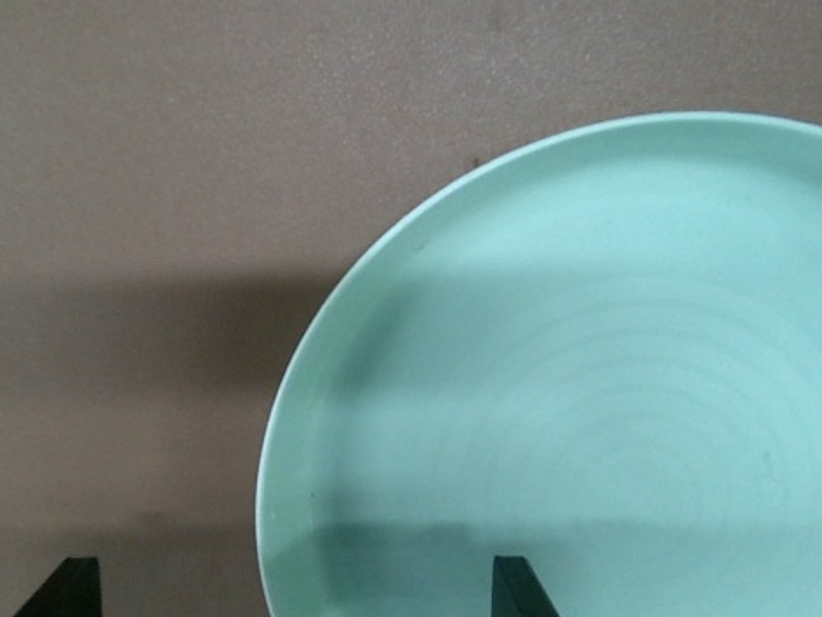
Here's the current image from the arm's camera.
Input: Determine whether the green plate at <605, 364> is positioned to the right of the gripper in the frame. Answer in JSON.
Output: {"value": true}
